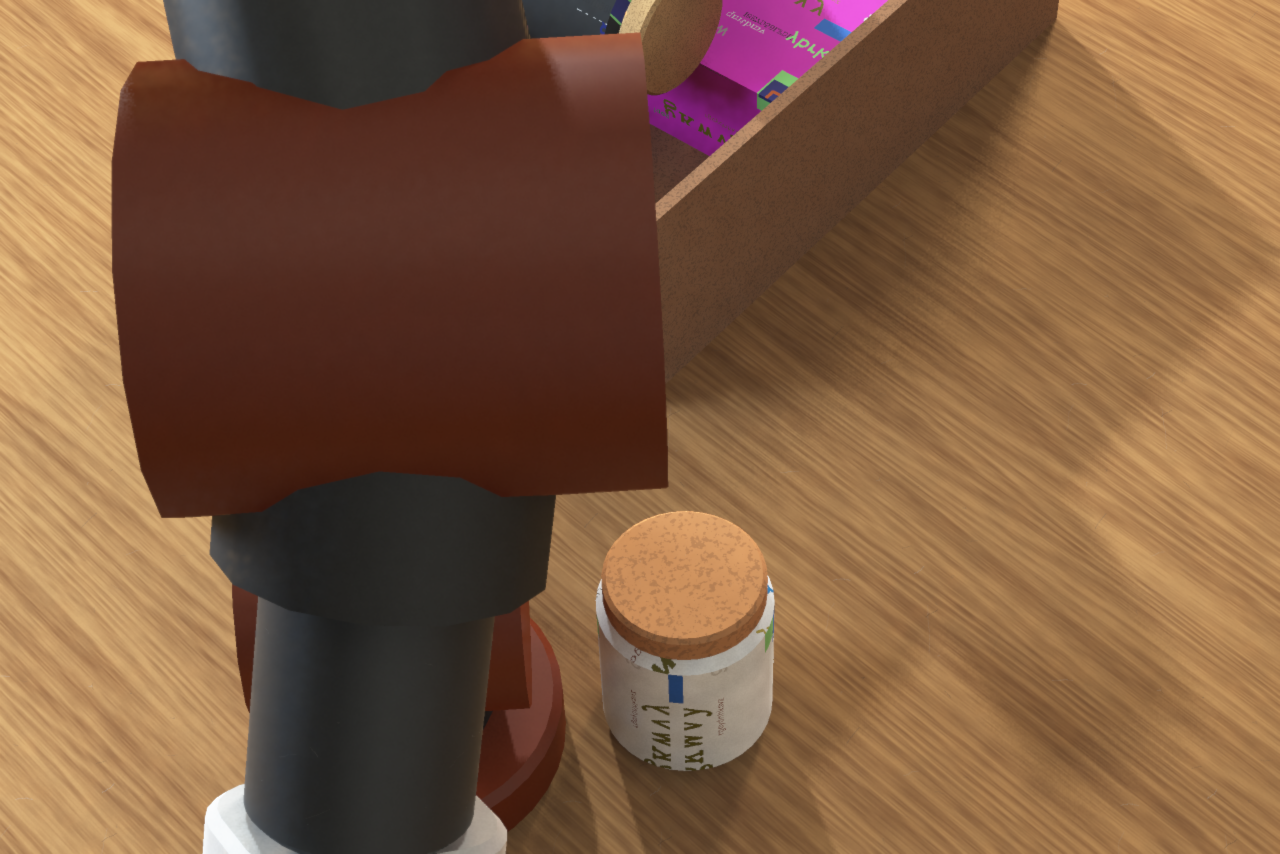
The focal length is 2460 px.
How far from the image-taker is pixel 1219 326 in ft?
4.178

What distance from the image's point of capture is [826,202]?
130.5 centimetres

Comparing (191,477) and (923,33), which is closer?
(191,477)

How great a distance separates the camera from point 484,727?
1.086 metres

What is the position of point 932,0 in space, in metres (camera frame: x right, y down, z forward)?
(0.153, -0.223, 1.287)

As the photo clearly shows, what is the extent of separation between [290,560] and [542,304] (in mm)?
87

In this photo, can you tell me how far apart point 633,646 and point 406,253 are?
550 mm

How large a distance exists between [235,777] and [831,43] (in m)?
0.506

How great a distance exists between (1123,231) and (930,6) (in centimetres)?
16.0

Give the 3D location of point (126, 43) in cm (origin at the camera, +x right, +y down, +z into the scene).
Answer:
(-30.1, -22.5, 144.2)

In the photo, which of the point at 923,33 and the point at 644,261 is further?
the point at 923,33

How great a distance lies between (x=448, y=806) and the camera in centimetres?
59.5

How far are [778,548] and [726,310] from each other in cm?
14.8

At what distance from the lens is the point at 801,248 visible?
130.9 cm

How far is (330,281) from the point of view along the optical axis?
20.41 inches

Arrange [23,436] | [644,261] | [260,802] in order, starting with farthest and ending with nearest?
1. [23,436]
2. [260,802]
3. [644,261]

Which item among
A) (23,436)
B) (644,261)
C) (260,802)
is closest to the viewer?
(644,261)

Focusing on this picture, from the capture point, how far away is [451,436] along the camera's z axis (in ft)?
1.751

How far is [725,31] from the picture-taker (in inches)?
52.25

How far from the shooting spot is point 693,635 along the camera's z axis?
1.034 meters

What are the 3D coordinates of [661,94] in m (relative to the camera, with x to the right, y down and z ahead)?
(0.012, -0.183, 1.355)

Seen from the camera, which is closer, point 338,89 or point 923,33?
point 338,89

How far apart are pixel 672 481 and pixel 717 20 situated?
0.842ft
